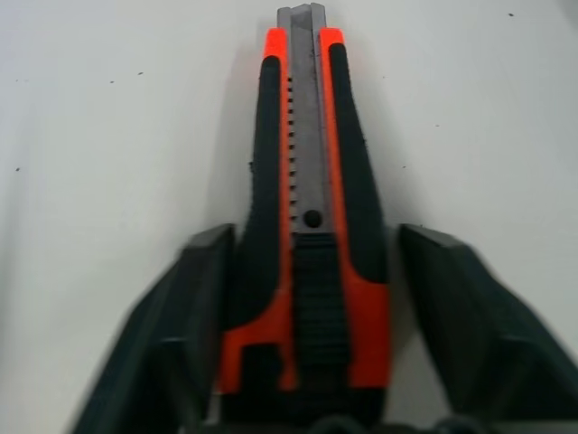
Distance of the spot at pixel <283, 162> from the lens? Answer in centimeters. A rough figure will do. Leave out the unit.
9
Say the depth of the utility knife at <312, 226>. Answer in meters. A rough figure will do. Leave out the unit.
0.09
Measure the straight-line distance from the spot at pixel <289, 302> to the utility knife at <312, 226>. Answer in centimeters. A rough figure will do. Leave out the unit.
2
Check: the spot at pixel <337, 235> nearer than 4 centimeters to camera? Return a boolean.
false
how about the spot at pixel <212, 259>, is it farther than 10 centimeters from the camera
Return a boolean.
false
